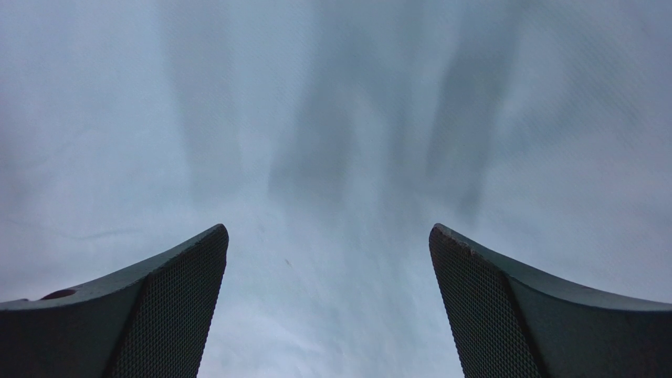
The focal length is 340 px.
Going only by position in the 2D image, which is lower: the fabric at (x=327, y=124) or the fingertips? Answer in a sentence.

The fingertips are lower in the 2D image.

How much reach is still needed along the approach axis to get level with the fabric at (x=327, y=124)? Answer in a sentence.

The remaining forward travel before the fingers are even with the fabric at (x=327, y=124) is 4.5 cm.

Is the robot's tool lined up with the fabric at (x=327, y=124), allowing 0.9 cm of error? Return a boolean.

False

